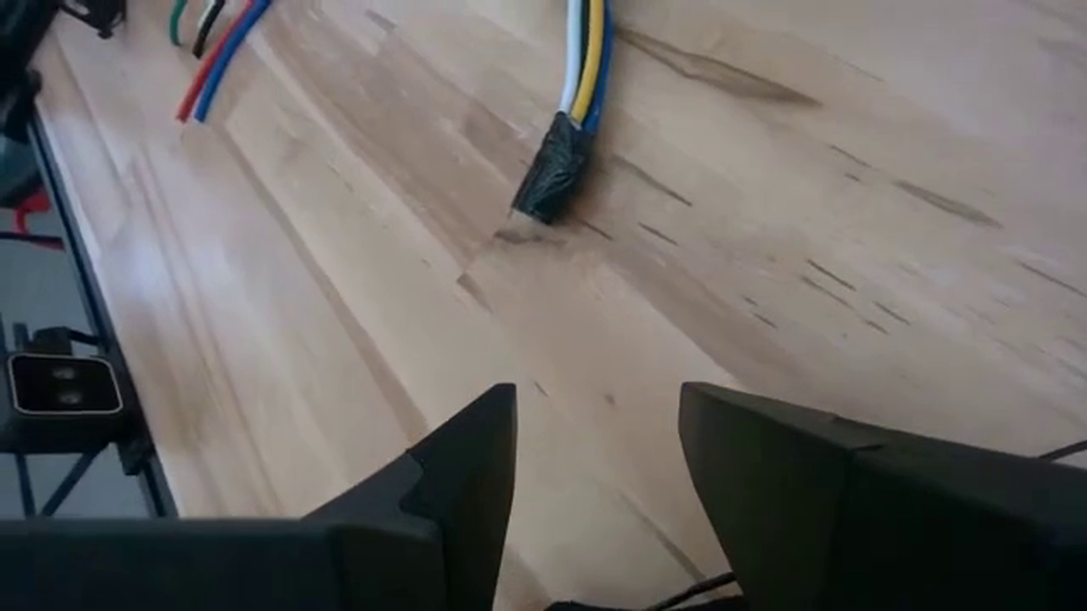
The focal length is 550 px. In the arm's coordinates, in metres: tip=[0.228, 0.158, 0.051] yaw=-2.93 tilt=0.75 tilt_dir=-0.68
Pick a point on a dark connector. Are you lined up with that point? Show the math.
Dark connector: pixel (552, 170)
Going straight down, the gripper lands at: (689, 408)
Gap right in the image ≈ -0.039 m
Gap up in the image ≈ 0.079 m
Image right, in the arm's axes = (cos(yaw), sin(yaw)) = (cos(-2.93), sin(-2.93)) = (-0.978, -0.210)
Image up, in the arm's axes = (-sin(yaw), cos(yaw)) = (0.210, -0.978)
Move = gap right × image right + gap up × image up = -0.039 × (-0.978, -0.210) + 0.079 × (0.210, -0.978) = (0.055, -0.069) m
Target = tip + move = (0.228, 0.158) + (0.055, -0.069) = (0.283, 0.089) m
Distance to move = √(0.055² + (-0.069)²) = 0.088 m
Lined up (within 0.02 m)? 0.088 ≥ 0.02, so no
